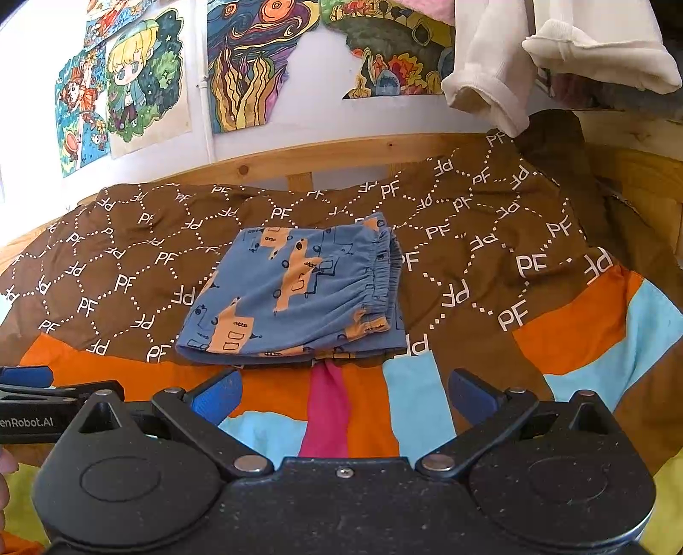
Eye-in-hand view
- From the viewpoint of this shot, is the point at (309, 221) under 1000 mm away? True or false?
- true
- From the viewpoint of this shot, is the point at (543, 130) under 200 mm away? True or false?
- false
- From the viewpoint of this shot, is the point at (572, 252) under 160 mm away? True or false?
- false
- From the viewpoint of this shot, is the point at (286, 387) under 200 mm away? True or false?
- false
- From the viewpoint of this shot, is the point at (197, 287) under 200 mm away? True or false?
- false
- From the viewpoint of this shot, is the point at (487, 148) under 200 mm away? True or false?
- false
